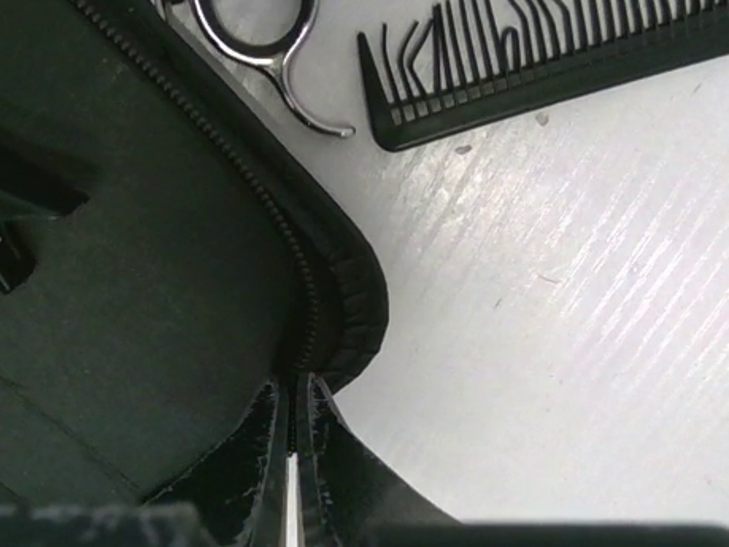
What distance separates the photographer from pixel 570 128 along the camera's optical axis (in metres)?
0.147

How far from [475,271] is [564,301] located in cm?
2.2

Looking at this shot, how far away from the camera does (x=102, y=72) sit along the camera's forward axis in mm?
135

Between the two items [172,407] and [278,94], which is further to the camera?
[172,407]

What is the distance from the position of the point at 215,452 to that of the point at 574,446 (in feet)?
0.357

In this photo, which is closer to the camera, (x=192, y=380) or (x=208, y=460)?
(x=208, y=460)

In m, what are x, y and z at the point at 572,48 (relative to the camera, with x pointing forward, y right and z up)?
(0.139, 0.040, 0.044)

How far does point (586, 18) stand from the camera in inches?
5.48

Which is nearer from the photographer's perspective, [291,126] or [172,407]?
[291,126]

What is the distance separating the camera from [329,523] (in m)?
0.070

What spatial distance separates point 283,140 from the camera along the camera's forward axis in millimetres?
142

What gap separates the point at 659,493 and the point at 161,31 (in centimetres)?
16.3

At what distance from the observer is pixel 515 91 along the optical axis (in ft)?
0.463

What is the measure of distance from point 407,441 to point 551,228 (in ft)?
0.203

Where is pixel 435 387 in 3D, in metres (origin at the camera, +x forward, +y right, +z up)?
(0.165, 0.017, -0.027)

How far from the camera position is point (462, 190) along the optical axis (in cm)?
14.9

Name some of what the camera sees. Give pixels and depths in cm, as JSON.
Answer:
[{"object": "black comb", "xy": [661, 18], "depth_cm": 14.0}]

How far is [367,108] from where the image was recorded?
14.1cm
